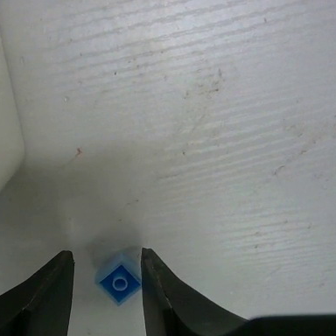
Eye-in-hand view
Q: How far is the loose blue brick near (117, 283) from the end of the gripper fingers?
A: 1.3 centimeters
